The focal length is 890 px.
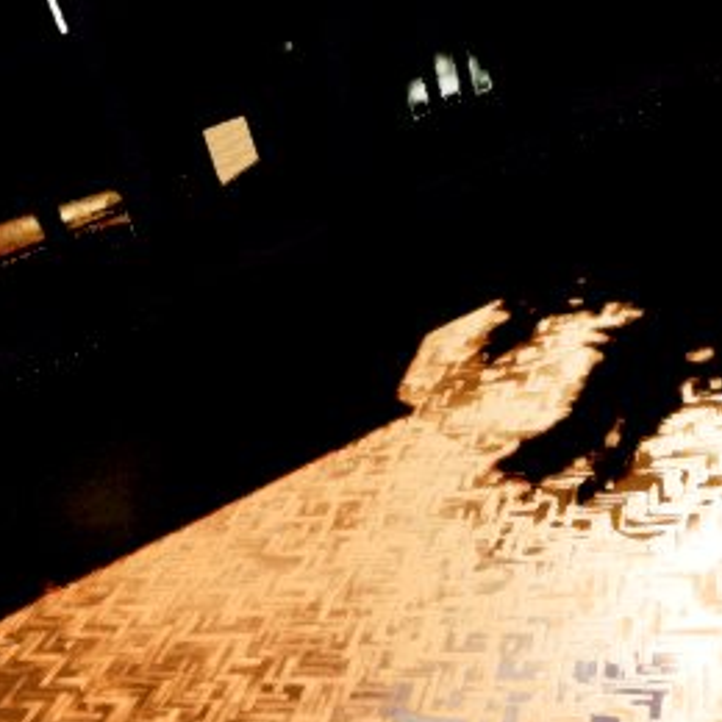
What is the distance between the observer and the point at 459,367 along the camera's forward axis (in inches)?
387

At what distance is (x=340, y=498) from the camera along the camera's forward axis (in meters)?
7.93

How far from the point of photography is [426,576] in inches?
256

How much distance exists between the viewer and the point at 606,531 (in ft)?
21.0

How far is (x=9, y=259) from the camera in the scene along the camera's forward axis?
15.9 metres

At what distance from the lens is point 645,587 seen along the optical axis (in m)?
5.73

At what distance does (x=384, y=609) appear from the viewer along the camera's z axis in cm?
627

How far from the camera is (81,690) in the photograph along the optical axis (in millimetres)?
6361

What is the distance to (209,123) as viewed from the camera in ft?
53.8
